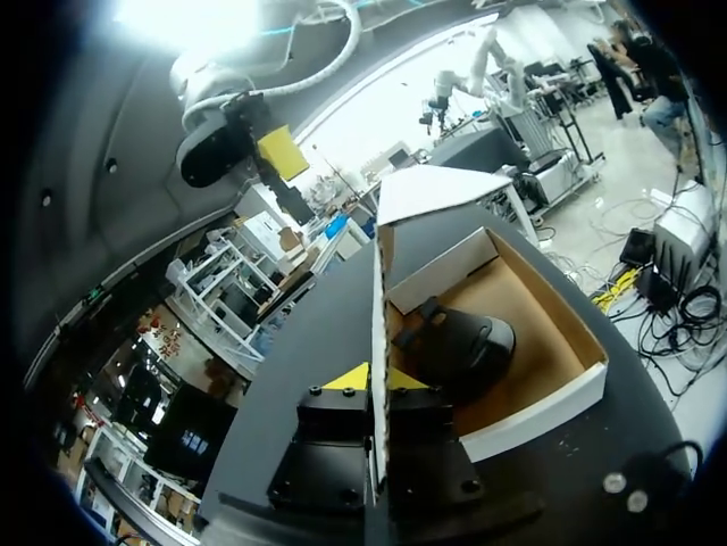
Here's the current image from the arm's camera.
[request] Now determine: the spot at pixel (x=504, y=159) or the spot at pixel (x=205, y=204), which is farther from the camera?
[reply] spot at pixel (x=205, y=204)
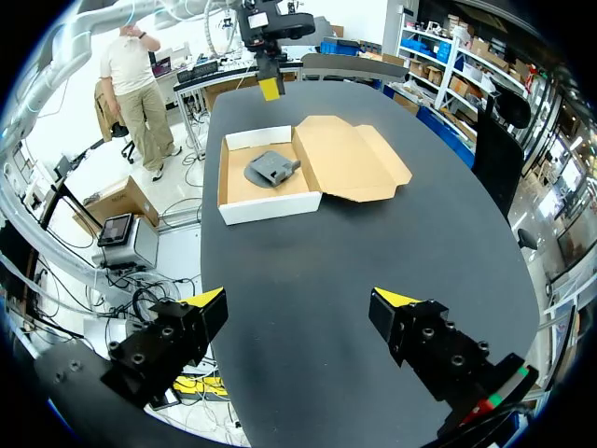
[request] Now determine: the spot at pixel (x=387, y=185) or the spot at pixel (x=290, y=310), which is farther from the camera?
[reply] spot at pixel (x=387, y=185)
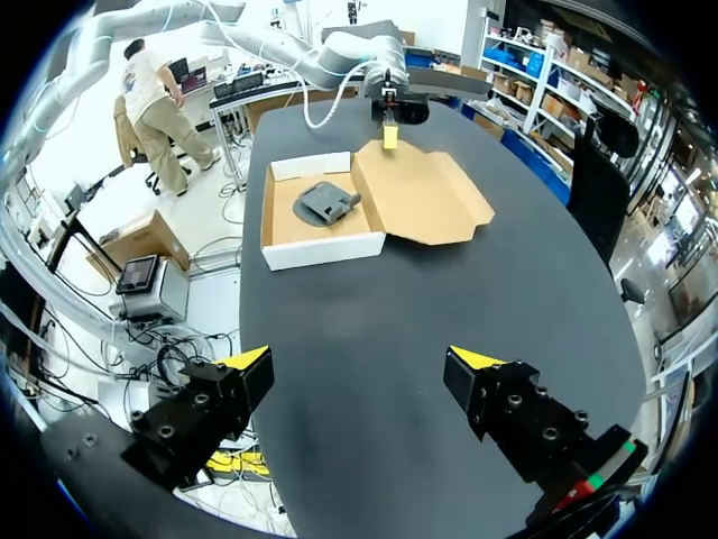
[request] Now determine: the spot at pixel (x=336, y=325) or the spot at pixel (x=498, y=240), which is farther from the camera?
[reply] spot at pixel (x=498, y=240)
